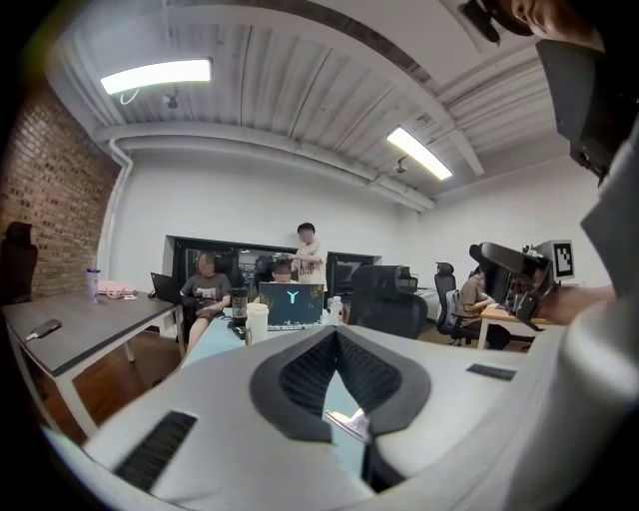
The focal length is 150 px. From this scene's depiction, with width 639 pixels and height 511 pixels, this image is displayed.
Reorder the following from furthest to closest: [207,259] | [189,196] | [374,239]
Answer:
[374,239] > [189,196] > [207,259]

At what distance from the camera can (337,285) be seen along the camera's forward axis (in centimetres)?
255.1

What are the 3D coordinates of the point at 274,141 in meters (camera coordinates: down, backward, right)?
(-1.192, -1.348, -0.544)

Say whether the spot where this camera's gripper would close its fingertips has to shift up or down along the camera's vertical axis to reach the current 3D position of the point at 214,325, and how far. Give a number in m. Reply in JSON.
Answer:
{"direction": "down", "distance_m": 0.326}

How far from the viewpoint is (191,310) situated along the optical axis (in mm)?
956

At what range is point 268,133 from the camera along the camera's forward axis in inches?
52.15

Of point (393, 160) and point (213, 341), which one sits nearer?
point (213, 341)

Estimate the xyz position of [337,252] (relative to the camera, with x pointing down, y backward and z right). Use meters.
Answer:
(-0.009, -2.382, 0.206)

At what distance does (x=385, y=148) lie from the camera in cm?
185.6

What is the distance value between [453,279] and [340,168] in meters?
2.045

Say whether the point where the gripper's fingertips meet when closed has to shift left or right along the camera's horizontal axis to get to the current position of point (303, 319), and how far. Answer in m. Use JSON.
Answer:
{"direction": "left", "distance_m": 0.130}

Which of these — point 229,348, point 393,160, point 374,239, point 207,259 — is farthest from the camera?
point 374,239

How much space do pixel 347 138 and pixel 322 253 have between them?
1.611 metres

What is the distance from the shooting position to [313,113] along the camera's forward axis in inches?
54.63

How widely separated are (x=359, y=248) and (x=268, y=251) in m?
1.496

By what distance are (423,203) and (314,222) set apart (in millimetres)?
1995

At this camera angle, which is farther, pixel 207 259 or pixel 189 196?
pixel 189 196

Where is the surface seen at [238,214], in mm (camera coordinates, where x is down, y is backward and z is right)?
(-506, -1784, -1140)

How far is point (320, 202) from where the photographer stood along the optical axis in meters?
2.285

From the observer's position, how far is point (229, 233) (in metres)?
1.734

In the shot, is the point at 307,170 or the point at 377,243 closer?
the point at 307,170

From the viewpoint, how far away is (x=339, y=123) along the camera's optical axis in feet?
5.004

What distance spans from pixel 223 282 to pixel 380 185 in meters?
2.464

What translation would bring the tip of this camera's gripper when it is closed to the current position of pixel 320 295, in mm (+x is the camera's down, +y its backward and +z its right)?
(193, -721, -31)

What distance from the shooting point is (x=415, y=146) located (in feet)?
3.851

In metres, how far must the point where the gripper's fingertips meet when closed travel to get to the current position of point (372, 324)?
0.718

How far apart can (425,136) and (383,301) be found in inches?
88.15
